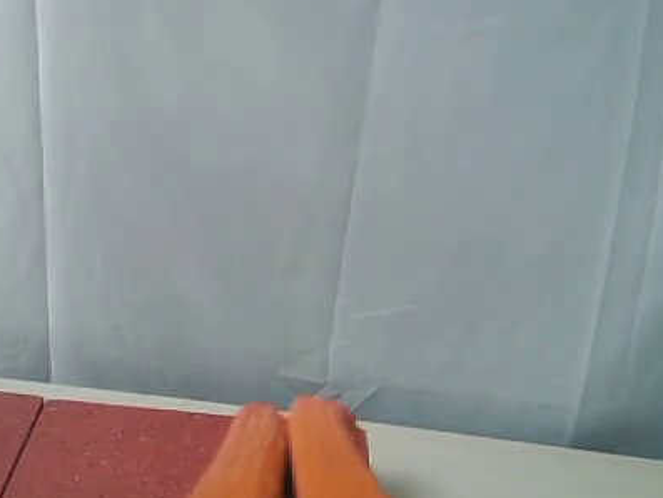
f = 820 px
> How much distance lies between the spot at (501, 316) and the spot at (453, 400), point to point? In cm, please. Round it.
9
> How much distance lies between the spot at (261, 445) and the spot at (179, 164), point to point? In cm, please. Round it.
56
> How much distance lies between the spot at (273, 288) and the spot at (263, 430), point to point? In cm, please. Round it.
58
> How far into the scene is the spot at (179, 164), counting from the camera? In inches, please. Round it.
25
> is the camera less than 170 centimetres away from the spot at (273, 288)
Yes
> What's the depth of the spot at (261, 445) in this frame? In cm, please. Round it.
10
